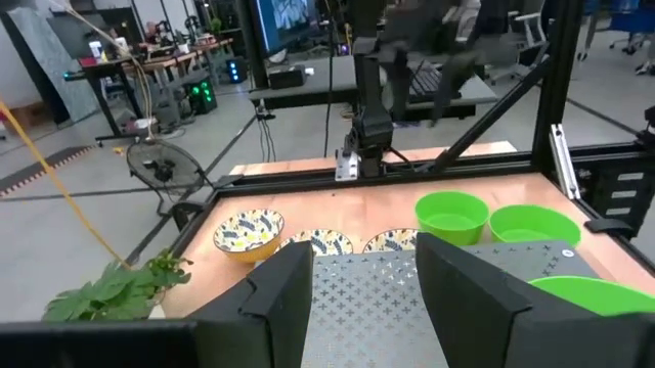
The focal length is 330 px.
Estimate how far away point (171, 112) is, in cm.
433.4
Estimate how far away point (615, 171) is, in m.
0.691
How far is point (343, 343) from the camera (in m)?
0.270
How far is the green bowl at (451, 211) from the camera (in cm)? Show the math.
True size: about 12.1 cm
Edges: (418, 202), (482, 227)
Size in pixels = sqrt((482 - 418)^2 + (227 - 202)^2) = 69 px
Depth = focal length * true size / size in pixels = 330 * 12.1 / 69 = 57.9 cm
